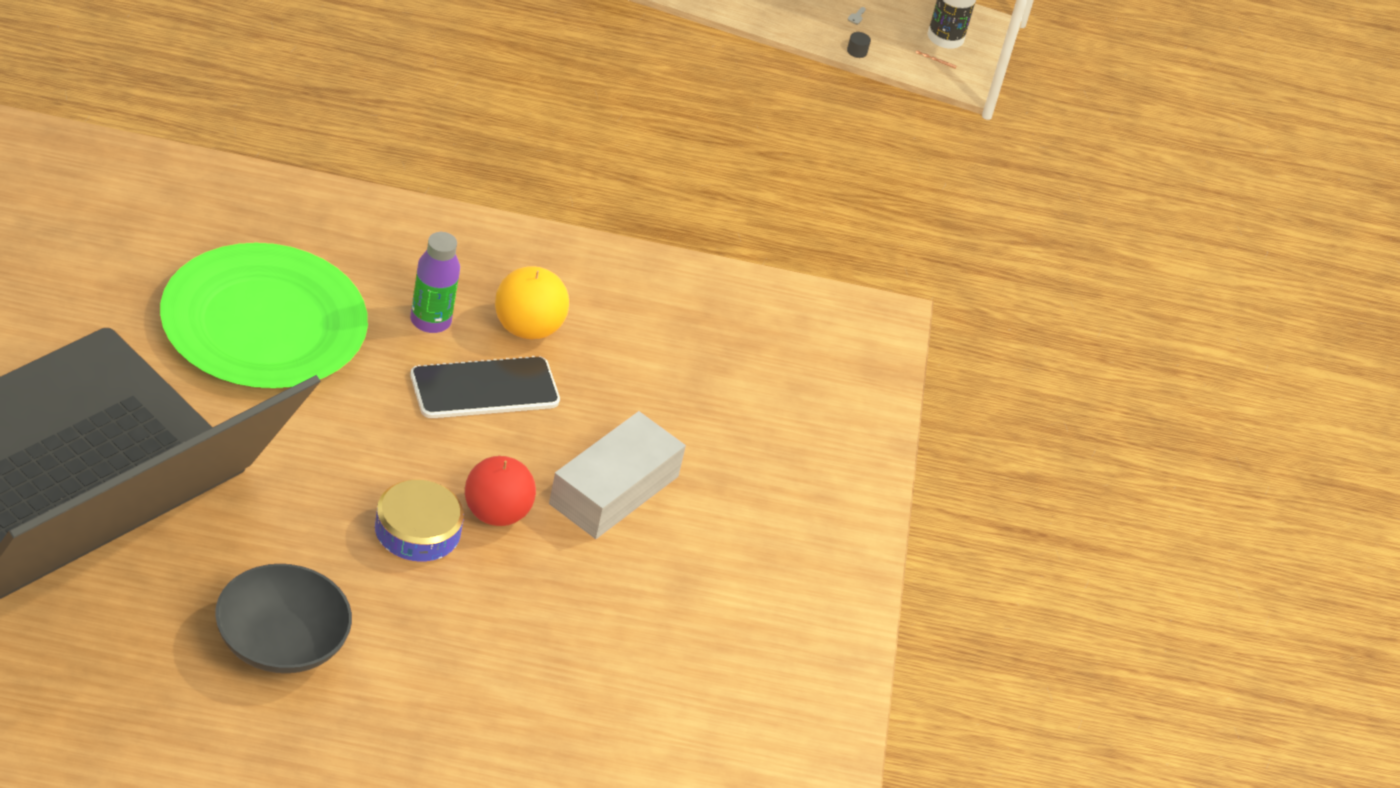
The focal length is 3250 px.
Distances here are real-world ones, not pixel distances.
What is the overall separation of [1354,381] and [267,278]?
1.789 meters

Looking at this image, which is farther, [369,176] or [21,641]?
[369,176]

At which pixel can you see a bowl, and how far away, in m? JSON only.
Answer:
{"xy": [283, 617], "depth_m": 3.096}

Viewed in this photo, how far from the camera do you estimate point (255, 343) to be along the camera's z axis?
3345 mm

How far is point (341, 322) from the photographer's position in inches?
132.99

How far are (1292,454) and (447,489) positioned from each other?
1618 mm

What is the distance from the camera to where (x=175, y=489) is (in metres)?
3.097

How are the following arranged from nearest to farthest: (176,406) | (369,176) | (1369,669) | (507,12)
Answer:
1. (176,406)
2. (1369,669)
3. (369,176)
4. (507,12)

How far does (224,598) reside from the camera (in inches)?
120.72

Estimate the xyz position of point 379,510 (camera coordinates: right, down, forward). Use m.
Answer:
(-0.313, 0.114, 3.174)

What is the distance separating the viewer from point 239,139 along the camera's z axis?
4.517 m

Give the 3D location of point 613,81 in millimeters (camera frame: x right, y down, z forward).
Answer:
(-126, -457, 4741)

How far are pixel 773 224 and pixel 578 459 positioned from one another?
138.6cm

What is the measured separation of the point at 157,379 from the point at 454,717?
502mm

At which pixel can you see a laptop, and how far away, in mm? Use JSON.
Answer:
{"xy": [100, 435], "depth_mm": 3208}

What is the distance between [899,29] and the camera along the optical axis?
4.921 meters

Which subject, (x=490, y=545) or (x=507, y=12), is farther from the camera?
(x=507, y=12)

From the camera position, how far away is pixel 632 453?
326.6cm

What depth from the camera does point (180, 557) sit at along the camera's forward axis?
313.2 cm
